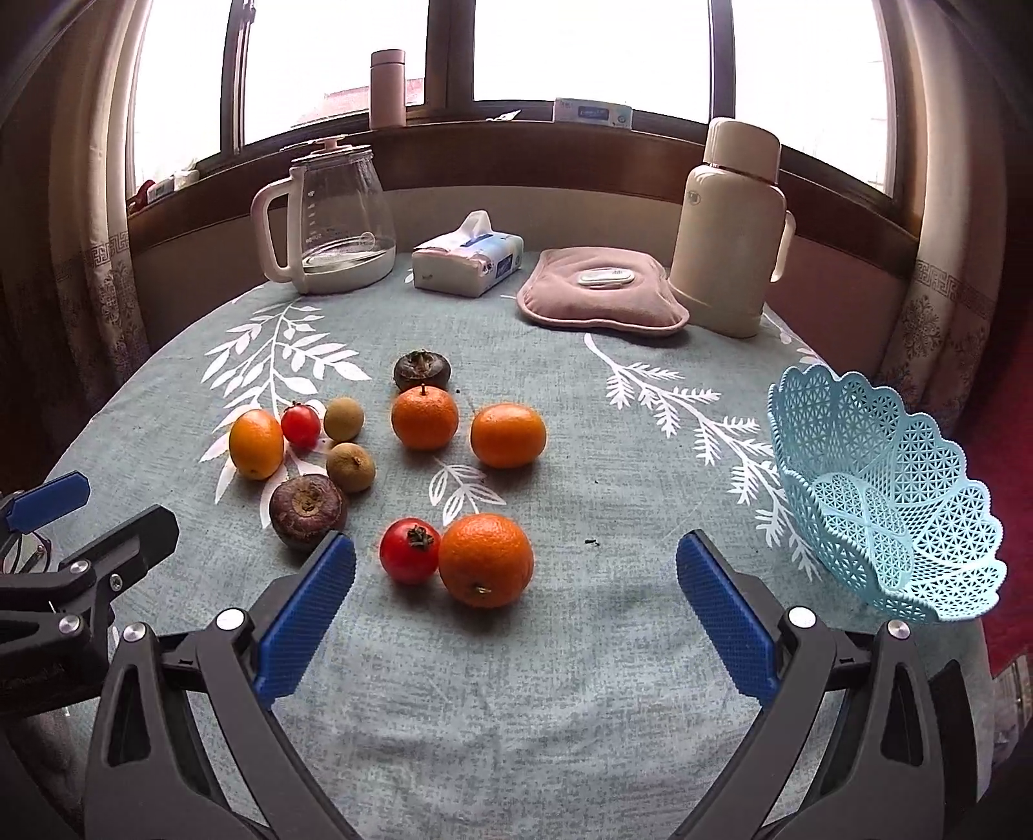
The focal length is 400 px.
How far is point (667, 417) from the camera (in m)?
0.264
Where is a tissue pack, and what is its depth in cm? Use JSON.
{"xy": [464, 260], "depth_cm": 40.9}
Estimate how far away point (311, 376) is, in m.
0.296
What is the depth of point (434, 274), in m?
0.430
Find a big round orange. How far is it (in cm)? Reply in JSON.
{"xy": [485, 558], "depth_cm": 14.2}
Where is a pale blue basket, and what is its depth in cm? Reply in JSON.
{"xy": [833, 427], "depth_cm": 22.8}
